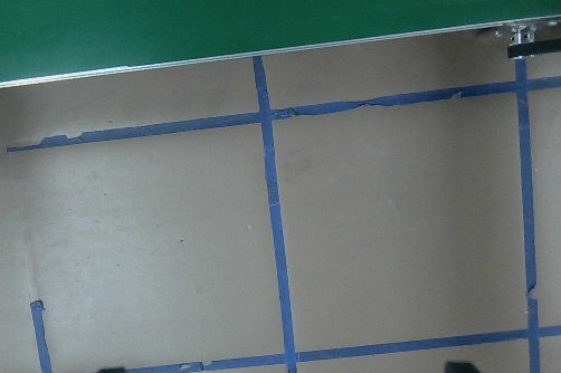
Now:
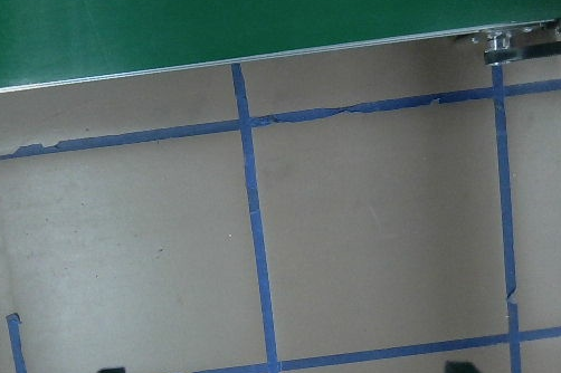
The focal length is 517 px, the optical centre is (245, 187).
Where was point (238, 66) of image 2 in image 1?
[259, 59]
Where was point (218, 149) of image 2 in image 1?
[238, 141]
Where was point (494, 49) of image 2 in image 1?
[518, 43]
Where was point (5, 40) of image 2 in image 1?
[31, 33]
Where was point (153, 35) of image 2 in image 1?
[176, 28]
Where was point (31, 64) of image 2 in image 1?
[57, 56]
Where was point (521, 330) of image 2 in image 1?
[540, 325]
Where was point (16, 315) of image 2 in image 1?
[40, 302]
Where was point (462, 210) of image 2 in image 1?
[482, 205]
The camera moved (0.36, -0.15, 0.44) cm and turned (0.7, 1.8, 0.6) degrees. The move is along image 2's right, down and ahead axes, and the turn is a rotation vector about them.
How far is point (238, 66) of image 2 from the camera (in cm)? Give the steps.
Same point in image 1: (259, 59)
Lens distortion: small
Corrected for the turn = (259, 59) rotated by (-0.7, -1.8, -0.6) degrees = (241, 66)
Shift in x = 241 - 238 = 3 px, too small to triangulate
Depth by eye ~ 48.1 cm
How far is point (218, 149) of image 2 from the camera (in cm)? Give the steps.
Same point in image 1: (238, 141)
Lens distortion: small
Corrected for the turn = (238, 141) rotated by (-0.7, -1.8, -0.6) degrees = (221, 147)
Shift in x = 221 - 218 = 3 px, too small to triangulate
Depth by eye ~ 48.9 cm
